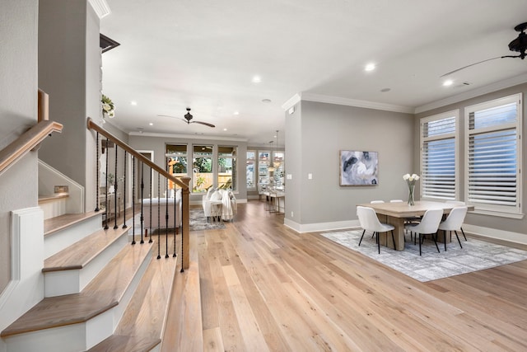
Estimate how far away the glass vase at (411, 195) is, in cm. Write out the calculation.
Edges: (411, 182), (411, 205)
Physical span ≈ 45.1 cm
Apparent span = 205 − 182 = 23 px
Focal length ≈ 220 px
Depth = focal length × physical span / apparent span = 220 × 45.1 / 23 = 431.4 cm
